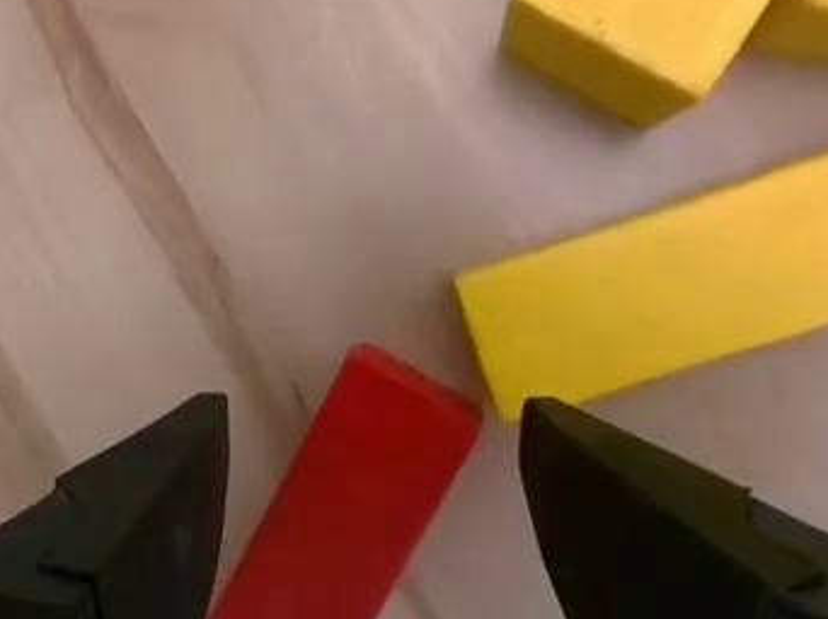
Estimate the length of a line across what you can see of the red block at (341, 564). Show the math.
Real span ≈ 2.4 cm
Edge pixels: (262, 522), (391, 590)
Span in the image = sqrt((391 - 262)^2 + (590 - 522)^2) = 146 px
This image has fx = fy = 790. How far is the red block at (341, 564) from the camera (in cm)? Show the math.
Distance = focal length * real span / span in the image = 790 * 2.4 / 146 = 13.0 cm
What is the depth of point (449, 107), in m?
0.14
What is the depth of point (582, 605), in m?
0.09
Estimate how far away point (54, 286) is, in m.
0.15
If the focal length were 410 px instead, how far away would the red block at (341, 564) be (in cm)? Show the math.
Distance = focal length * real span / span in the image = 410 * 2.4 / 146 = 6.7 cm
